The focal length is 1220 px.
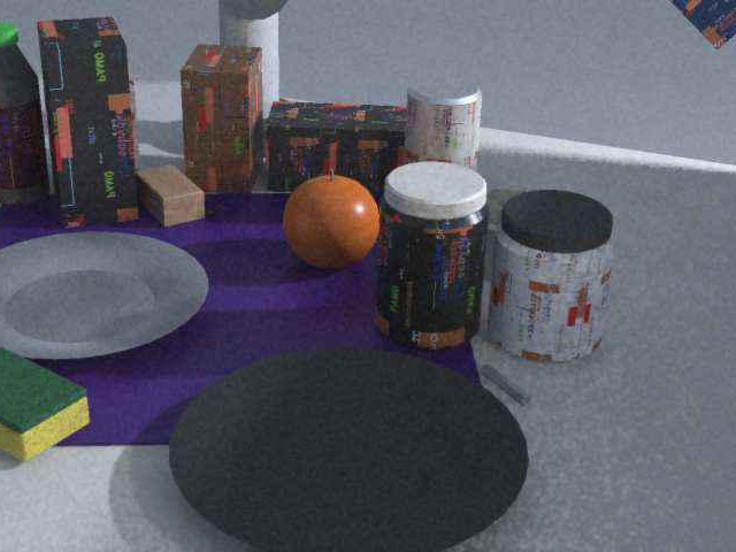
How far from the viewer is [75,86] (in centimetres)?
102.8

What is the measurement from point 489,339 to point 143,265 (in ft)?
0.966

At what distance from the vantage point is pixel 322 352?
0.880 m

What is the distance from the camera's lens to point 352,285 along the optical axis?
1.007 m

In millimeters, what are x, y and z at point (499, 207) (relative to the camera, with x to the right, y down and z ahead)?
(117, -61, 1084)

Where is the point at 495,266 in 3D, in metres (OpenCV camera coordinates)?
(0.095, -0.007, 0.910)

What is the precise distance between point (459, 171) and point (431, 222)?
6.0cm

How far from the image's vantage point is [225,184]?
3.812 feet

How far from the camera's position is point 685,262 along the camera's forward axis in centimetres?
106.5

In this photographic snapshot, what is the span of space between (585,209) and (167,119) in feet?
1.935

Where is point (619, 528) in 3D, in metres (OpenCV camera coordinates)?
(0.155, 0.155, 0.751)

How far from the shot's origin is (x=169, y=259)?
1009 mm

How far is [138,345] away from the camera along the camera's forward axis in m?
0.882

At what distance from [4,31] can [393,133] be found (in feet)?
1.187

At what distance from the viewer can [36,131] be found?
1.110 meters

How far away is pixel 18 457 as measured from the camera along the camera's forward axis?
785mm
